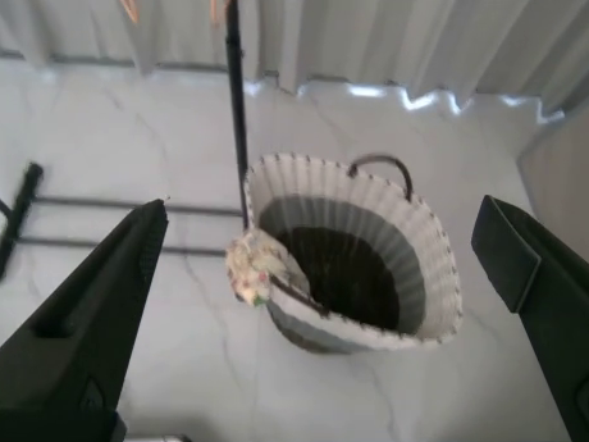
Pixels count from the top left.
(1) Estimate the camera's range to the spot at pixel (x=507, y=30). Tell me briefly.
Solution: I'd say 129.5 cm.
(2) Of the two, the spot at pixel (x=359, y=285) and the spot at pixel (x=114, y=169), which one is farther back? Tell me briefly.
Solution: That would be the spot at pixel (x=114, y=169).
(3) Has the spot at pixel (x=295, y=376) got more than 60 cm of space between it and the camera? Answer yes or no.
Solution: Yes.
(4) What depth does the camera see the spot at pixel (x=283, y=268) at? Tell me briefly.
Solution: It's about 79.6 cm away.
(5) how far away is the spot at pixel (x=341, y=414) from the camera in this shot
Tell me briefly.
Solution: It's 110.1 cm away.
